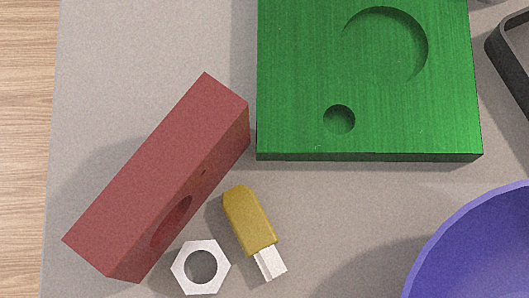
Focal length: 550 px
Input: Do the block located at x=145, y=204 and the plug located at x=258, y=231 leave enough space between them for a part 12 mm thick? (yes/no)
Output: no
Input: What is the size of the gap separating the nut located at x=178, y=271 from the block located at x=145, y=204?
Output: approx. 7 mm
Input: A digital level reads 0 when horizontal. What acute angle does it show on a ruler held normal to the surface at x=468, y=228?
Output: approx. 31 degrees
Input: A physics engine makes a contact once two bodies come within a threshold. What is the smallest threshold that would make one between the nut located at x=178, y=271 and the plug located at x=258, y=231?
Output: approx. 9 mm
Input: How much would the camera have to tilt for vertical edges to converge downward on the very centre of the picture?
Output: approx. 16 degrees
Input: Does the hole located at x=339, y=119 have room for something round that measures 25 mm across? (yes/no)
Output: no
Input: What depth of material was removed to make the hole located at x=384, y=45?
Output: approx. 6 mm
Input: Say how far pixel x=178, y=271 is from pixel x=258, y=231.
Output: approx. 43 mm
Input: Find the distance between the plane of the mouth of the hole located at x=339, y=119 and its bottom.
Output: approx. 10 mm
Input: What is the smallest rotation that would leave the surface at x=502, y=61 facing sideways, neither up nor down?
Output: approx. 0 degrees
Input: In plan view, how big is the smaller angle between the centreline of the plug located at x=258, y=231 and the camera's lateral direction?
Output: approx. 62 degrees
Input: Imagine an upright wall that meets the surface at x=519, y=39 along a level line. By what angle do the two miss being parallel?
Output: approx. 90 degrees
